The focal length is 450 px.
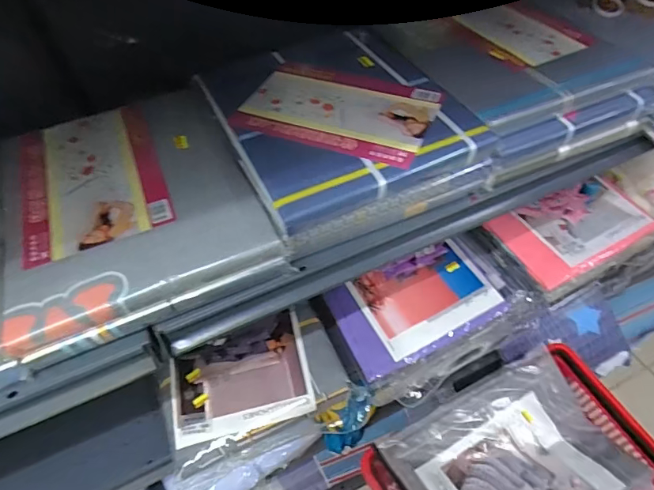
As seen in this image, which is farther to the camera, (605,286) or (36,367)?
(605,286)

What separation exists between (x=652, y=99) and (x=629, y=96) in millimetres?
34

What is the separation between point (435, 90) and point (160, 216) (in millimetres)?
330

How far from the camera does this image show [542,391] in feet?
2.818

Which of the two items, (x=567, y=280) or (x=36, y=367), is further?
(x=567, y=280)

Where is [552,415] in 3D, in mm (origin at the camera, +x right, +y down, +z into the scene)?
(429, 324, 845)

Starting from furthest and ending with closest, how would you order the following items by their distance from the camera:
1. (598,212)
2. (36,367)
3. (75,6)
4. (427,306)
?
(598,212) > (427,306) > (75,6) > (36,367)

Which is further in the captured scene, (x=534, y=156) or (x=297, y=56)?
(x=297, y=56)

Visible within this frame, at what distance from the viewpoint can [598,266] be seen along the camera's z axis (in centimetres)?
79.3

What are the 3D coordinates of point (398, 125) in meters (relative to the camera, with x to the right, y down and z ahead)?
(0.076, -0.126, 0.472)

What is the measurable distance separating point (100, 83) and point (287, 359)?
1.516 feet

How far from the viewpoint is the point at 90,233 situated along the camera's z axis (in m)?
0.430

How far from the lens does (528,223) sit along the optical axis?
2.736ft

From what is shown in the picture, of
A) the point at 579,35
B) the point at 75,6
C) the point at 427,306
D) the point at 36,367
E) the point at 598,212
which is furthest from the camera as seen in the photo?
the point at 598,212

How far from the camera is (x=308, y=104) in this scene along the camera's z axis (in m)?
0.507

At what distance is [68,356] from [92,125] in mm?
275

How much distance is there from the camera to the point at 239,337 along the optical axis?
2.410 feet

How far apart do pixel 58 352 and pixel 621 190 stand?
1.020 meters

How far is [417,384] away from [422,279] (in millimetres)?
176

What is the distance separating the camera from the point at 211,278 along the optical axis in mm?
413

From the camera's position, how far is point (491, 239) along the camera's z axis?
86.1 centimetres

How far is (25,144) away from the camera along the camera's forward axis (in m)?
0.516

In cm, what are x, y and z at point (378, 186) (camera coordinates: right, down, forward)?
(4.8, -5.4, 41.9)
